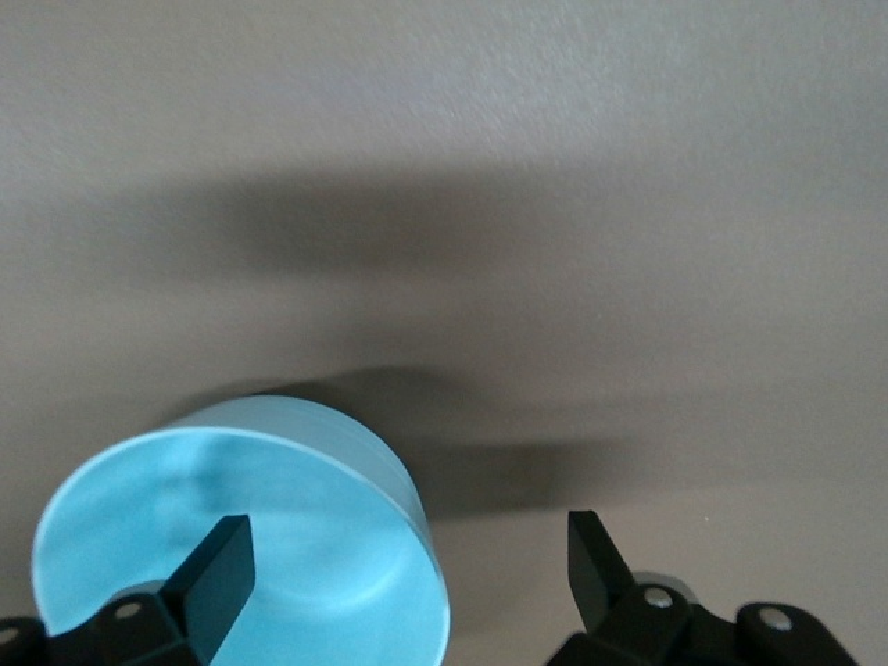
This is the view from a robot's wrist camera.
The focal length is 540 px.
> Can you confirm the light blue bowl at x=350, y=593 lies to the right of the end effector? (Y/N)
N
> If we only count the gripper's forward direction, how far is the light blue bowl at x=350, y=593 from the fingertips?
40 millimeters
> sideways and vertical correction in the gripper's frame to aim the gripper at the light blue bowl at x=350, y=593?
27 millimeters to the left; 46 millimeters down
